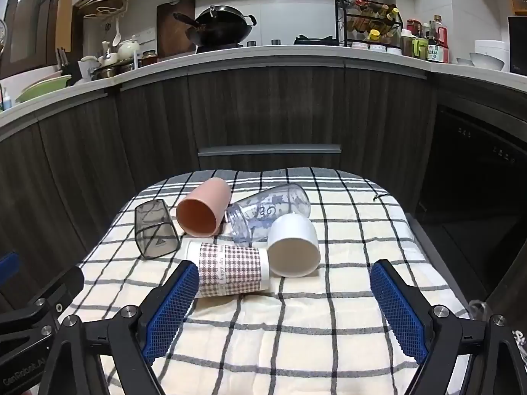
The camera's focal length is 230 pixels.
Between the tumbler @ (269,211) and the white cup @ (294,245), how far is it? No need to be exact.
Somewhere around 8 centimeters.
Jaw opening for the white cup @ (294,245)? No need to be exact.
About 6 centimeters across.
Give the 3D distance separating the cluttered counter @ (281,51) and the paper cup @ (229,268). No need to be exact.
About 75 centimeters.
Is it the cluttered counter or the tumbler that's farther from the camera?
The cluttered counter.
